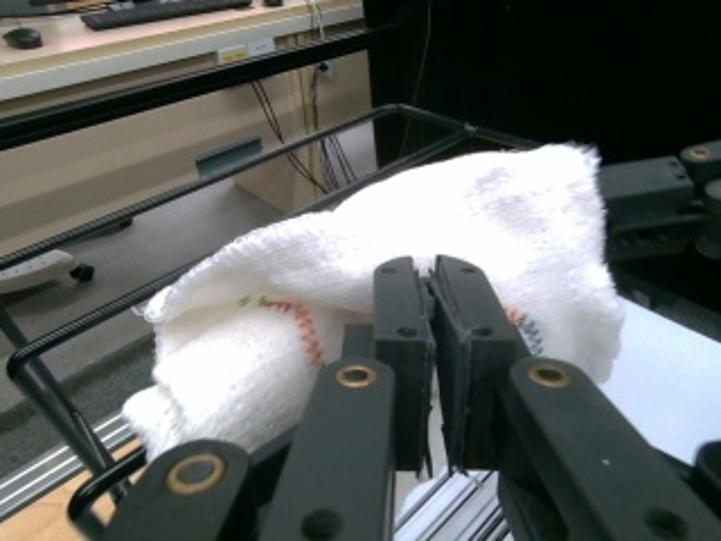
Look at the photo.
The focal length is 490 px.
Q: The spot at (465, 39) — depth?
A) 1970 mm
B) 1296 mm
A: B
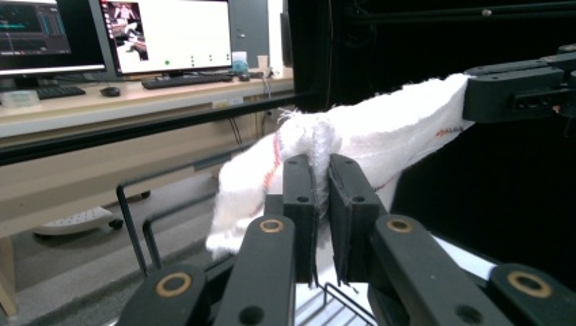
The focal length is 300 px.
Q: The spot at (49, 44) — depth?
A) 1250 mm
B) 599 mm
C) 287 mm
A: A
